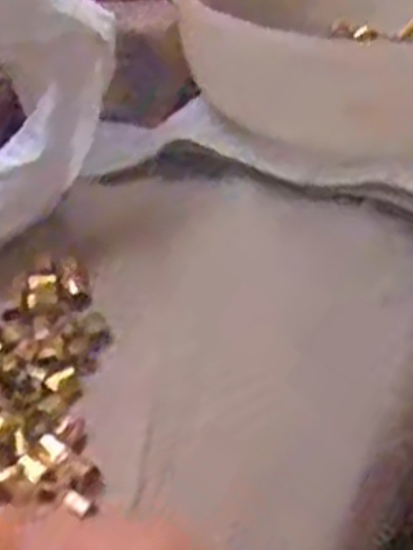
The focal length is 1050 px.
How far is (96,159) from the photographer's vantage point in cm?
49.5

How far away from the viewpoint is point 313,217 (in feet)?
1.37

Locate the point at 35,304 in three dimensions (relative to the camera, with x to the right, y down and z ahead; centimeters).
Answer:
(-6.3, 1.1, 39.5)

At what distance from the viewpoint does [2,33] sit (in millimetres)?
364

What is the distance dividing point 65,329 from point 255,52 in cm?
13.6

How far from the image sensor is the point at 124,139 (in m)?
0.48

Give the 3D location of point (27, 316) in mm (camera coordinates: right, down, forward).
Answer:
(-66, 15, 390)

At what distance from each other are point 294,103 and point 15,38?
0.12 metres

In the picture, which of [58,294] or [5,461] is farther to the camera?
[58,294]

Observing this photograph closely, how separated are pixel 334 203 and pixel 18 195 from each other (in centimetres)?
12.2

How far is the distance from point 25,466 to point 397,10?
30.1cm

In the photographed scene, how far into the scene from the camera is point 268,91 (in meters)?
0.42

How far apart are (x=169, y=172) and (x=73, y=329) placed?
91mm

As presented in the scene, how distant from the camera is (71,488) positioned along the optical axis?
328 millimetres

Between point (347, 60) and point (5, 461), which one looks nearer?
point (5, 461)

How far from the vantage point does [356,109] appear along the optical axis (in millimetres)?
412

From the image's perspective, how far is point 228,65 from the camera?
0.43 metres

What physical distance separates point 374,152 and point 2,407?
0.18 m

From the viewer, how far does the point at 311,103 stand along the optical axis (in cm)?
41.8

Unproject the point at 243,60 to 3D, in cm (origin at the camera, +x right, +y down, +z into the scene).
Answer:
(1.5, -8.8, 42.5)
